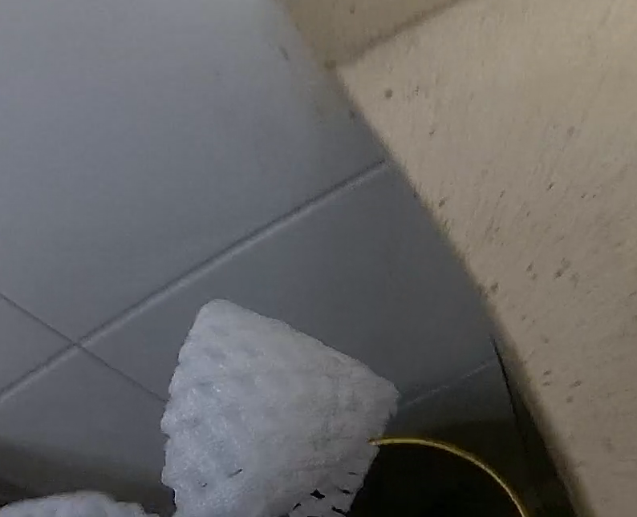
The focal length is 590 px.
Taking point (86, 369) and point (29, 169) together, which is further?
point (86, 369)

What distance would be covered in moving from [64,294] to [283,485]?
0.229 metres

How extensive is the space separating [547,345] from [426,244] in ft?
0.723

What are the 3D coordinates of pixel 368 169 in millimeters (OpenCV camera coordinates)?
(27, -47, 311)

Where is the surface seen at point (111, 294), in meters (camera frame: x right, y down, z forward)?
(-0.113, 0.018, 0.317)

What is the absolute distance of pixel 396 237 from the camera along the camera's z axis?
0.351 metres

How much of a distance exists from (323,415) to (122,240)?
0.198m

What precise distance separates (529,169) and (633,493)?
0.099 metres

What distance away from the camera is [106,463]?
43.2 centimetres

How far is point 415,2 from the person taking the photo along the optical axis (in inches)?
9.16

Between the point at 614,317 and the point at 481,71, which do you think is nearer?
the point at 614,317

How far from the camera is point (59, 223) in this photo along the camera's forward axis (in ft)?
0.904

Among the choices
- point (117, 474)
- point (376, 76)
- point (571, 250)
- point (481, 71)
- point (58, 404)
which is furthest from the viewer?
point (117, 474)

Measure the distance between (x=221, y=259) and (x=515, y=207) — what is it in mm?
190

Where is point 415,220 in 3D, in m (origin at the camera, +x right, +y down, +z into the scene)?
(0.056, -0.023, 0.344)

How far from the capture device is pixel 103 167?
0.263 m

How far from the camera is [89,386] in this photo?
364 millimetres

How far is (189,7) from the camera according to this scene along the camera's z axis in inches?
8.87

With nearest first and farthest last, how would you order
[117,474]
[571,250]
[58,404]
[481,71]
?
[571,250]
[481,71]
[58,404]
[117,474]

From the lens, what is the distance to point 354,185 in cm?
31.6

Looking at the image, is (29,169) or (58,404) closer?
(29,169)

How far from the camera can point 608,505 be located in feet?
0.377

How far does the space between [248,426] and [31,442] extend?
33.7cm
